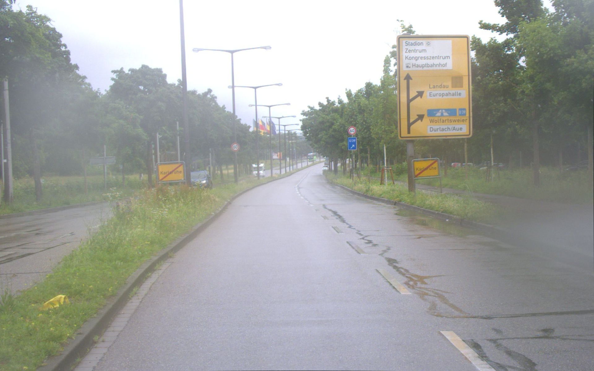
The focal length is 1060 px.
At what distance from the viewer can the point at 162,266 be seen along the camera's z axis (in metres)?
15.8

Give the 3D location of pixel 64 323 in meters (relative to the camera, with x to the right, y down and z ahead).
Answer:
(-1.98, 1.21, 9.11)

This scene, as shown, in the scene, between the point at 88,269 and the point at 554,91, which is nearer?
the point at 88,269

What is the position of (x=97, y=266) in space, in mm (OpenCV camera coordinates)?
(-2545, 1088, 13650)

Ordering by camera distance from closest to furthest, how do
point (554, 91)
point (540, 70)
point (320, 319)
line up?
point (320, 319)
point (540, 70)
point (554, 91)

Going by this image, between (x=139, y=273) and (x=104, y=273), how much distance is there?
0.84 metres

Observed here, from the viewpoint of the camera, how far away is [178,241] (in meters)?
19.1

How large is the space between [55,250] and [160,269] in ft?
19.4

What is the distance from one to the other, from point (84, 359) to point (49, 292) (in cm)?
321

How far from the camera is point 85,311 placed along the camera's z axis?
9635 millimetres

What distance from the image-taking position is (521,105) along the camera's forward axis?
44123 mm

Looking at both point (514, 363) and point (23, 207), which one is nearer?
point (514, 363)

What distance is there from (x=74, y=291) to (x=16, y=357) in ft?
12.3

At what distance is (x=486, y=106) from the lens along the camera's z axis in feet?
148

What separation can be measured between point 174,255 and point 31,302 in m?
6.98

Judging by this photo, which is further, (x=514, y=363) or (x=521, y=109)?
(x=521, y=109)

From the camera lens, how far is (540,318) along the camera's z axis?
33.8 ft

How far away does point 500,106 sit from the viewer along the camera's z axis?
4506 cm

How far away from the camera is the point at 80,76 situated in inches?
2144

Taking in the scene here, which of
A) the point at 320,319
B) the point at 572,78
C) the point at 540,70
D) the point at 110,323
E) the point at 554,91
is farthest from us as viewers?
the point at 554,91

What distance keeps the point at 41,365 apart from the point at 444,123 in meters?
37.3

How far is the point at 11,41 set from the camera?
43.6 meters

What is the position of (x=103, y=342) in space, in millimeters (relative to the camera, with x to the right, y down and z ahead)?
(-1639, 1369, 9091)
